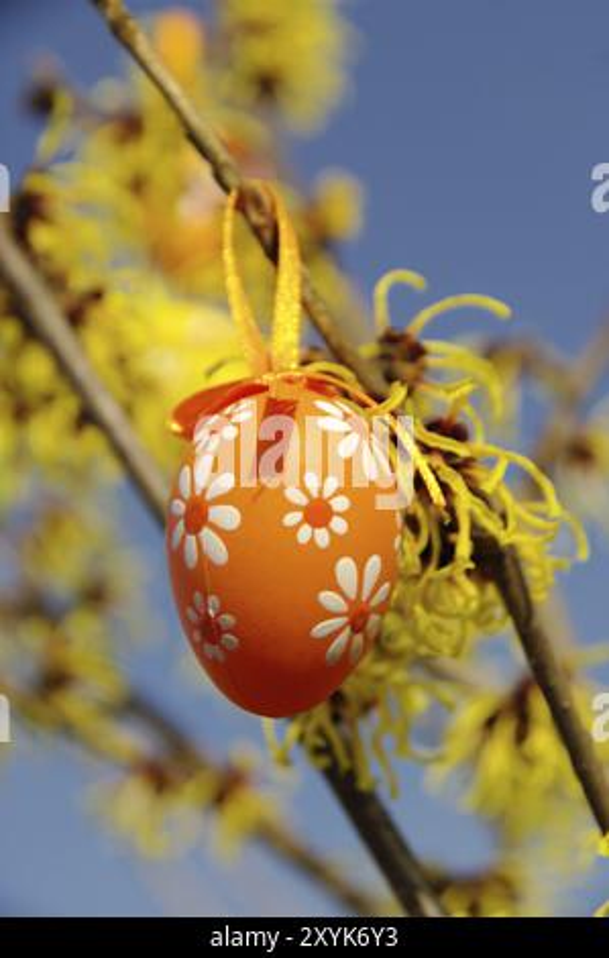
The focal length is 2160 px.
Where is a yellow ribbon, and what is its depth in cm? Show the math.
Location: (282, 296)
Edge pixels: (263, 184), (273, 371)
Apparent size = √((273 − 263)² + (371 − 184)²) = 187 px
Actual size ≈ 2.4 cm
Depth = focal length × actual size ÷ apparent size = 2160 × 2.4 ÷ 187 = 27.7 cm
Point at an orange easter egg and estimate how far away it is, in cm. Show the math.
Location: (282, 541)
Edge pixels: (282, 378), (282, 716)
Apparent size = 716 − 378 = 338 px
Actual size ≈ 4.3 cm
Depth = focal length × actual size ÷ apparent size = 2160 × 4.3 ÷ 338 = 27.5 cm
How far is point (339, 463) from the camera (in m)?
0.271
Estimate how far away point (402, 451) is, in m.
0.282
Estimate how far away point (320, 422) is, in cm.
27.1
